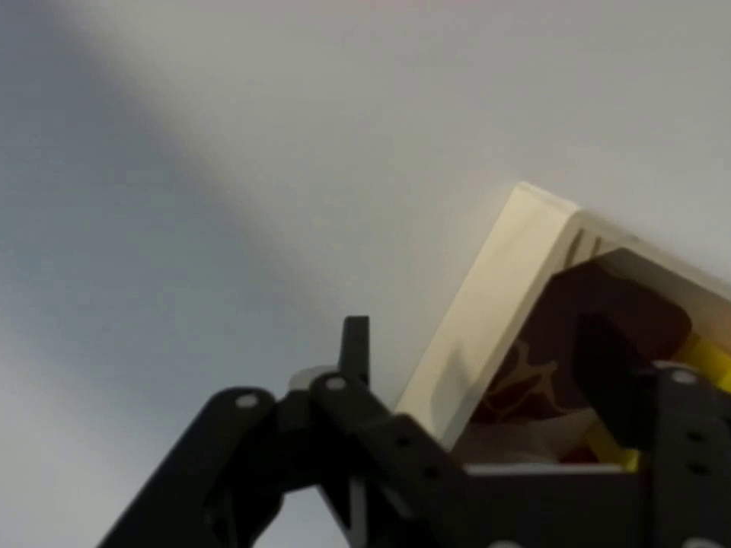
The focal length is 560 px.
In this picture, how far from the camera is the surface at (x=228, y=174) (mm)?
207 millimeters
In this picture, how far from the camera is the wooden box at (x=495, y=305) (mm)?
175 millimeters
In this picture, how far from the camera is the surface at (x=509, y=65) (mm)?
195 millimeters
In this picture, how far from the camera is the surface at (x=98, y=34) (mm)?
193 millimeters
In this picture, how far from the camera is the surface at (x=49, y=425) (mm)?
240 millimeters
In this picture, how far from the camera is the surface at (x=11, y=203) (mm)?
211 millimeters
